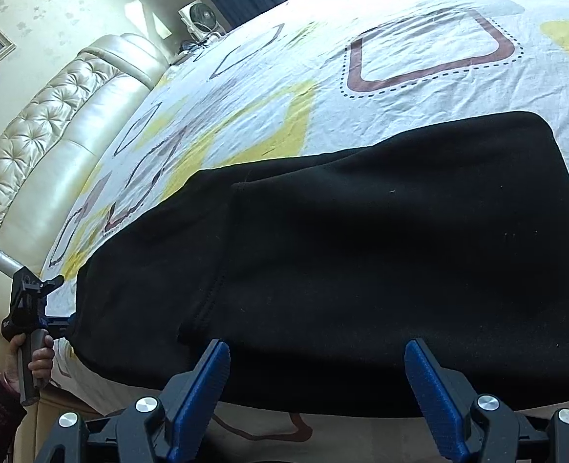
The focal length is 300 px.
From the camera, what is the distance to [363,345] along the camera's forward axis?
0.431ft

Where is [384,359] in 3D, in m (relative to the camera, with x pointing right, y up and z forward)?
(0.045, -0.058, 0.123)

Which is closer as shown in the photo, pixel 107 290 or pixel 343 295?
pixel 343 295

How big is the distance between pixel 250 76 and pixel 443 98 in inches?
17.64

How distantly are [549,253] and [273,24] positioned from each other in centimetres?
108.3

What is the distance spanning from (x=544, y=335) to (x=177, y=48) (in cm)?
308.9

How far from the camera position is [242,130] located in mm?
403

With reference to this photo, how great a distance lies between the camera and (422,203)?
5.62 inches

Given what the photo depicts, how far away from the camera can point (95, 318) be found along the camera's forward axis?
330 mm

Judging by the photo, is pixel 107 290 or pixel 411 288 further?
pixel 107 290

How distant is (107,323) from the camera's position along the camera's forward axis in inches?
12.02

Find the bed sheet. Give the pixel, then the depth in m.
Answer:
[413,71], 0.277 m

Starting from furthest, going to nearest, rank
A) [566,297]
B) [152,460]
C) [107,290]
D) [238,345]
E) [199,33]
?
[199,33], [107,290], [238,345], [566,297], [152,460]

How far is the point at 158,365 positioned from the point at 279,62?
1.801ft

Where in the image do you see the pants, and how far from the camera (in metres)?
(389,257), 0.147 metres

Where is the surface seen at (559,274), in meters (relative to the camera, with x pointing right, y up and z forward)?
(0.117, -0.014, 0.086)

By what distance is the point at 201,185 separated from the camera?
33.1 cm

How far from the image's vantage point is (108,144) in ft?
4.161

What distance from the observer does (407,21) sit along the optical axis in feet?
1.215
